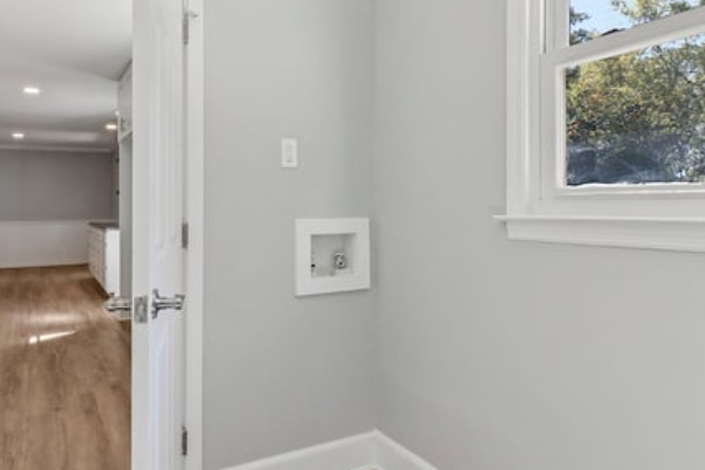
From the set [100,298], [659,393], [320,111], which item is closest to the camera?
[659,393]

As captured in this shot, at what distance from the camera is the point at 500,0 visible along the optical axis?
1.65 m

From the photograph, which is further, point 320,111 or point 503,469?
point 320,111

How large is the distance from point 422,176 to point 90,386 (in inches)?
102

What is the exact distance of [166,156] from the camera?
1.28 metres

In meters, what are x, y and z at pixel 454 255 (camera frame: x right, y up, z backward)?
(0.36, -0.07, -1.85)

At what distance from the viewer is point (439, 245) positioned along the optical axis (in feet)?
6.24

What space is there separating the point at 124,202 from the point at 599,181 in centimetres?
431

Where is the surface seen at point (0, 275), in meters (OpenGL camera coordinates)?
(-6.25, -0.73, -7.64)

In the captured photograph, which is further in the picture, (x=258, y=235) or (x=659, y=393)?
(x=258, y=235)

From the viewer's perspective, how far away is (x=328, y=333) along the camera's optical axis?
208cm

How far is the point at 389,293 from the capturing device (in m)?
2.13

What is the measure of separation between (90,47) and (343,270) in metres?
3.10

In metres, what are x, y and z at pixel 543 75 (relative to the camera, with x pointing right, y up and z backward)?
(0.58, 0.50, -1.58)

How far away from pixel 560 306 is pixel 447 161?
0.64m

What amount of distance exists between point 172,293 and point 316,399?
89cm

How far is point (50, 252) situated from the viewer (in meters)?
9.15

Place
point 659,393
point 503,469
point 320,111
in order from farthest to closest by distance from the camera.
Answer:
point 320,111 > point 503,469 > point 659,393

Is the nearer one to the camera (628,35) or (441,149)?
(628,35)

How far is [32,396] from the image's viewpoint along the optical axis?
9.10 feet

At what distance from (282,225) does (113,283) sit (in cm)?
490

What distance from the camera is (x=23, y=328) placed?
426 cm

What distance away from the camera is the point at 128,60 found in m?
4.07
